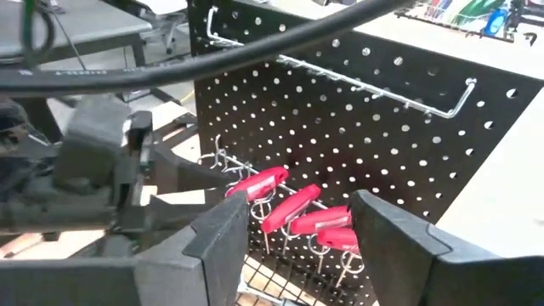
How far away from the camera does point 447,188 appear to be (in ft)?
0.772

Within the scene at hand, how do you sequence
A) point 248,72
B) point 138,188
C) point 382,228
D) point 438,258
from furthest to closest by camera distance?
point 248,72, point 138,188, point 382,228, point 438,258

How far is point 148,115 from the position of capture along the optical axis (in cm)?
27.0

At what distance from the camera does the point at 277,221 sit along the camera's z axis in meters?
0.265

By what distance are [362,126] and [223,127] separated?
0.586ft

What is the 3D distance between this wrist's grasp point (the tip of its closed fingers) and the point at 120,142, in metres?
0.146

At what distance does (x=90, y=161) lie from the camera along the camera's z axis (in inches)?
7.39

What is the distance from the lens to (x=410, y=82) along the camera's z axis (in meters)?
0.210

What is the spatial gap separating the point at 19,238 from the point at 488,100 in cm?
72.0

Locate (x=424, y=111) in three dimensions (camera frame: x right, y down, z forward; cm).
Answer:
(11.5, -3.2, 21.4)

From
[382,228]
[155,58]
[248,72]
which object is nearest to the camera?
[382,228]

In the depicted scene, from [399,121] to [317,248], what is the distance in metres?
0.219

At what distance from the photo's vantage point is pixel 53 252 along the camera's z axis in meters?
0.485

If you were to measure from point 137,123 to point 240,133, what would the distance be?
0.121 m

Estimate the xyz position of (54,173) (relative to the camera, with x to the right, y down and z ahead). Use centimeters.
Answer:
(-15.5, 1.5, 18.9)

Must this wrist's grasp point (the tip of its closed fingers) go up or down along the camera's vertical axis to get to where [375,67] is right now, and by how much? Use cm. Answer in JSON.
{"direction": "up", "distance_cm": 8.7}

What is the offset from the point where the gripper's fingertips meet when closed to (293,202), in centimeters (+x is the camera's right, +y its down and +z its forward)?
(0.6, 3.3, 17.4)

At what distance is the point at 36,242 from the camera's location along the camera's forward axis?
1.628 ft

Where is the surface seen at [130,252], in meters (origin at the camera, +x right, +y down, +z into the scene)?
(-0.096, 0.066, 0.179)

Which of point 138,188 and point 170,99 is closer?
point 138,188

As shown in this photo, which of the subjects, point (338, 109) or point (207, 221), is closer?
point (207, 221)

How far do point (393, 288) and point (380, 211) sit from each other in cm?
2.1

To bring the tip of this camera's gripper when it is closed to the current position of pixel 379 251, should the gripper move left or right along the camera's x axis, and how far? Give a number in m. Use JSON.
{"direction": "right", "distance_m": 0.020}

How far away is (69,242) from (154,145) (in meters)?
0.405

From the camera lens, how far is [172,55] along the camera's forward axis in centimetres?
297.5

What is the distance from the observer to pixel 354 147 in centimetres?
26.5
